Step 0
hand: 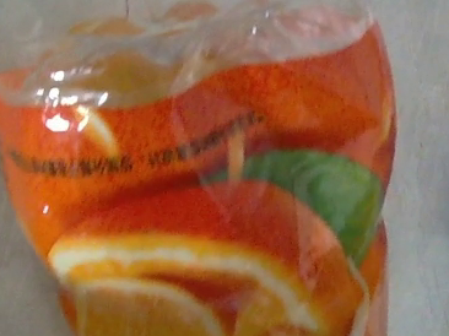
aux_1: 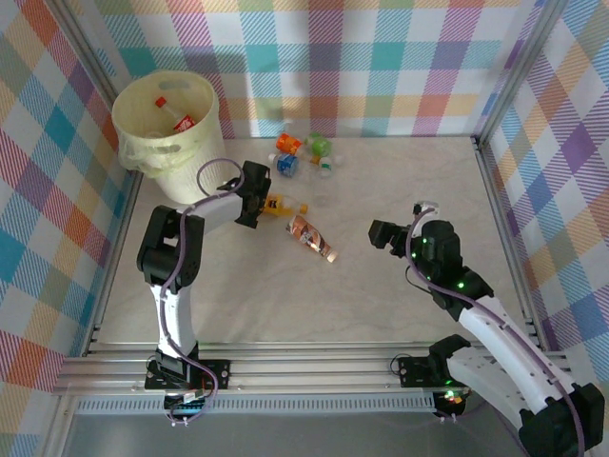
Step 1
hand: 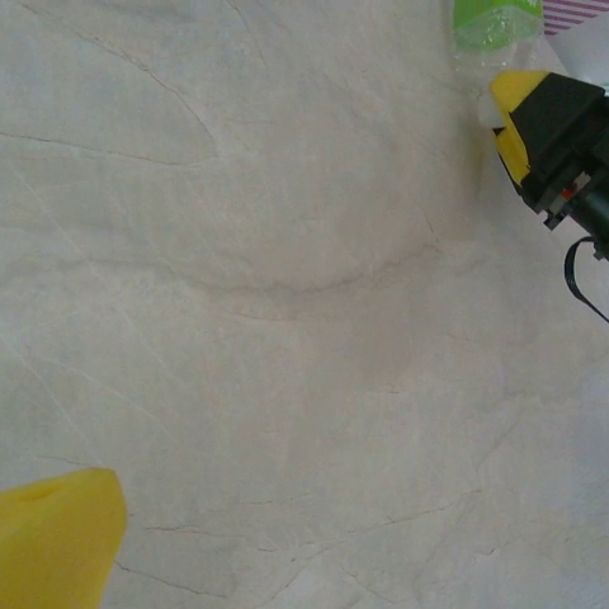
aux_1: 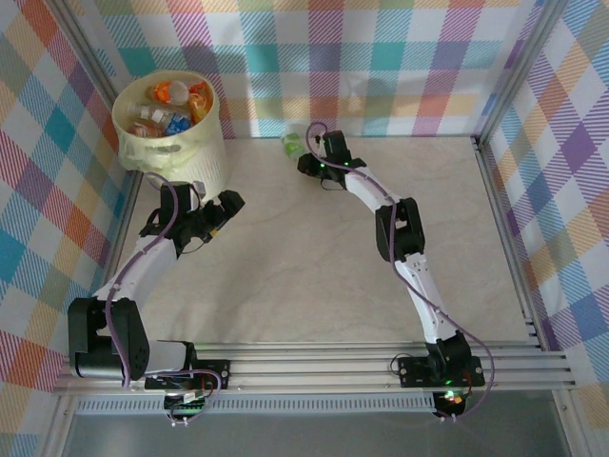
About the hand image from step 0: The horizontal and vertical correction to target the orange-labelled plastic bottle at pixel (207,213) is 0.3 cm to the left and 3.5 cm up.
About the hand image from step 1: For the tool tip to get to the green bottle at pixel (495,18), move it 8.8 cm to the right, 10.1 cm up and 32.5 cm forward.
